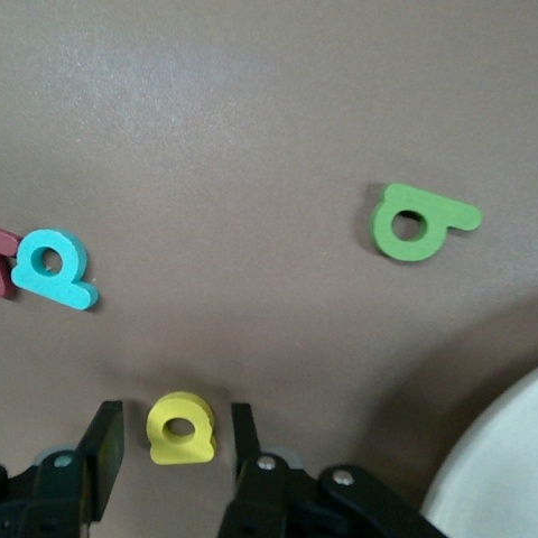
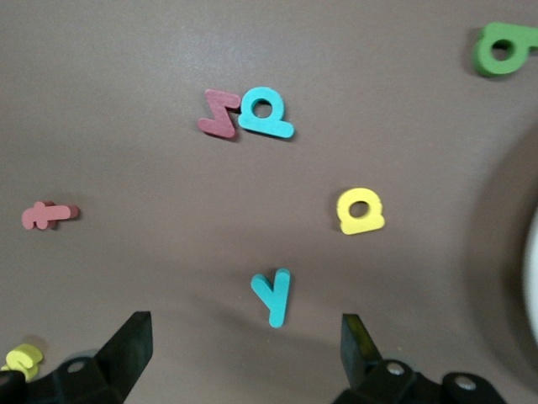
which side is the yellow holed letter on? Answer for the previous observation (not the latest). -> left
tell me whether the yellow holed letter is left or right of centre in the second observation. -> right
